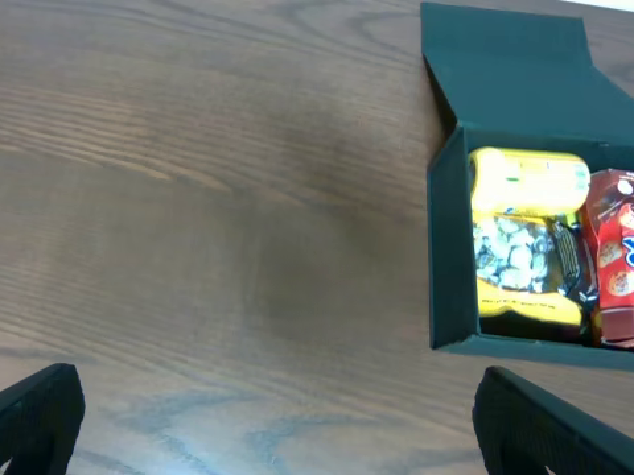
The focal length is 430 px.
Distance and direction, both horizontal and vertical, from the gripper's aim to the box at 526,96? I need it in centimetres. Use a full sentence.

The lateral and vertical move bringing the gripper in line with the box at 526,96 is 25cm to the right and 1cm up.

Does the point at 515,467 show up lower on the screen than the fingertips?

Yes.

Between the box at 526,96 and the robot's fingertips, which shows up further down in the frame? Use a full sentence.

The robot's fingertips are further down in the frame.

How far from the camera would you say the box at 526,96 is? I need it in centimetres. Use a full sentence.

In this image, the depth of the box at 526,96 is roughly 42cm.

